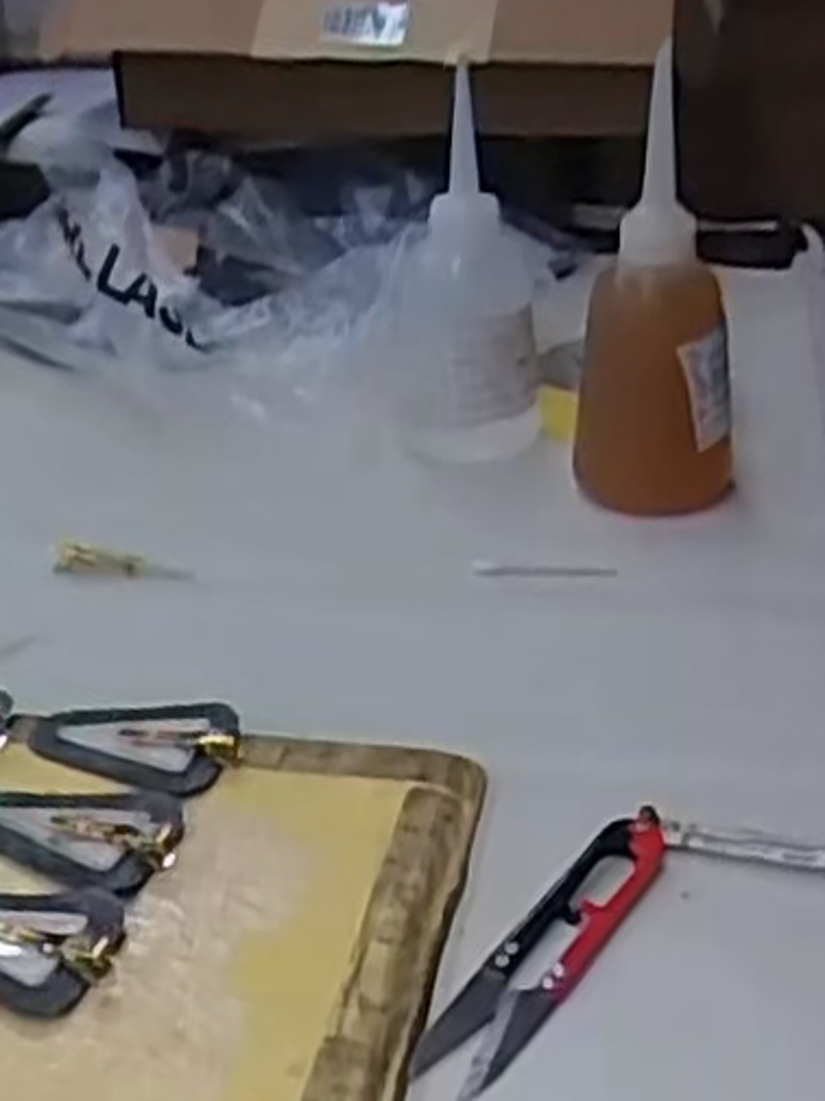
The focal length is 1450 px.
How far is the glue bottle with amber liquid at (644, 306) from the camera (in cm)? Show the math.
Edges: (668, 39), (668, 515)
Actual size ~ 19.7 cm
Size in pixels = 515 - 39 = 476 px
Depth = focal length * actual size / size in pixels = 1450 * 19.7 / 476 = 60.0 cm
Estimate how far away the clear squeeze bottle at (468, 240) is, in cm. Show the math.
Edges: (460, 62), (481, 462)
Actual size ~ 17.8 cm
Size in pixels = sqrt((481 - 460)**2 + (462 - 62)**2) = 401 px
Depth = focal length * actual size / size in pixels = 1450 * 17.8 / 401 = 64.4 cm
